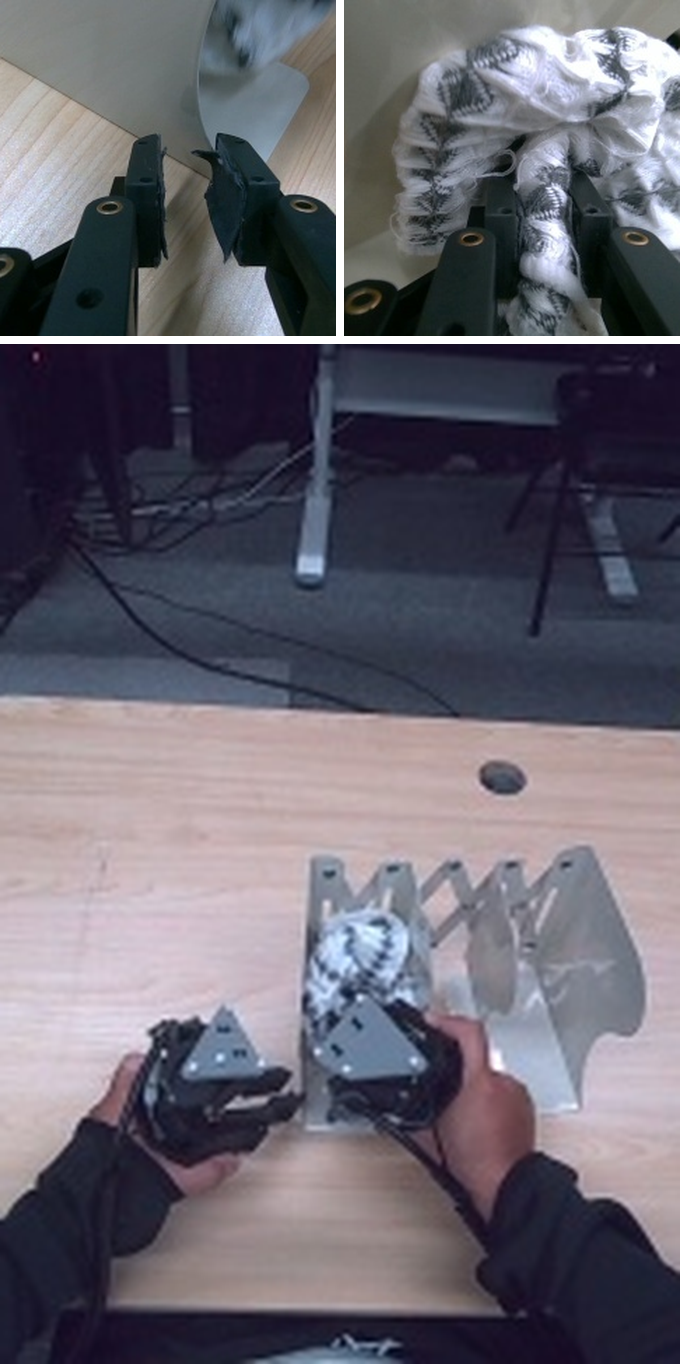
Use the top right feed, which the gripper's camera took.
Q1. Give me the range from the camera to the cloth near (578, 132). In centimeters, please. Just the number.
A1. 9.1

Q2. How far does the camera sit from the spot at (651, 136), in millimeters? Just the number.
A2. 91

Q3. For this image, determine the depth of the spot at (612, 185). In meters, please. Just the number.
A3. 0.099

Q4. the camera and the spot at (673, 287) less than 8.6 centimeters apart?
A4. yes

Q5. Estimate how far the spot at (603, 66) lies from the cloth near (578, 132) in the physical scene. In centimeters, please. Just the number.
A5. 2.0

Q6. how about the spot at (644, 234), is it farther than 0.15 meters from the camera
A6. no

